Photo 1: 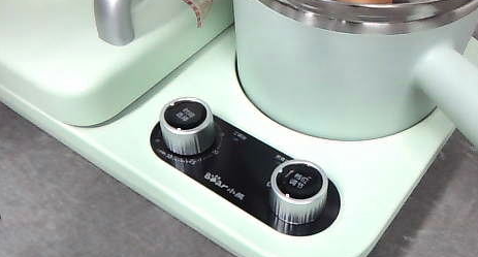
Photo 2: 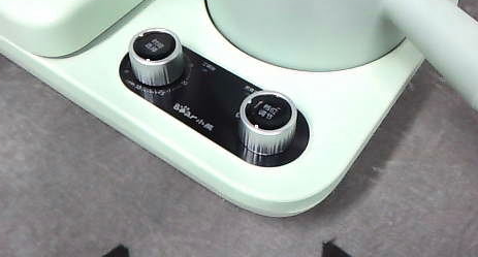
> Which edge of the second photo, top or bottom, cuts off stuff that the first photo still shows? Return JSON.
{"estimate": "top"}
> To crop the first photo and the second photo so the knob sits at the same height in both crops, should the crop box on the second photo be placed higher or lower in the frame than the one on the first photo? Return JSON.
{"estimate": "higher"}
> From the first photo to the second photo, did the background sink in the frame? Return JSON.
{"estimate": "no"}
